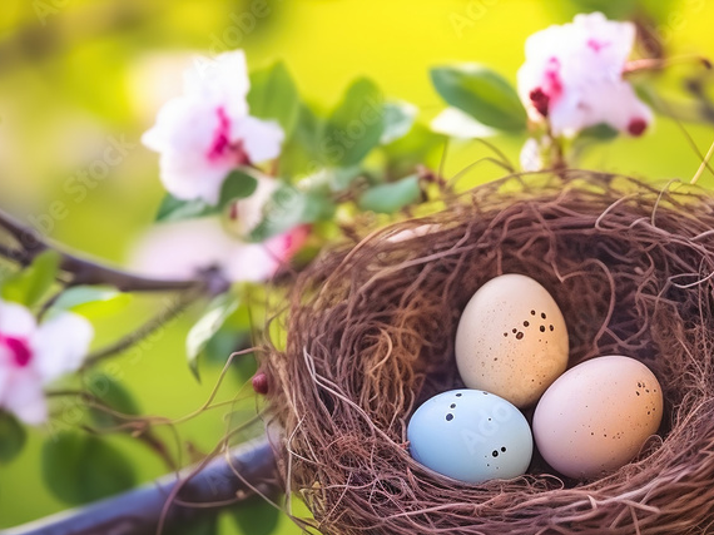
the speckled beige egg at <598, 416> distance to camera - 21.7 cm
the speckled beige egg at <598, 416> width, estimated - 2.3 cm
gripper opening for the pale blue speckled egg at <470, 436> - 1.9 cm
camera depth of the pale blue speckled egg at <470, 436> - 21.6 cm
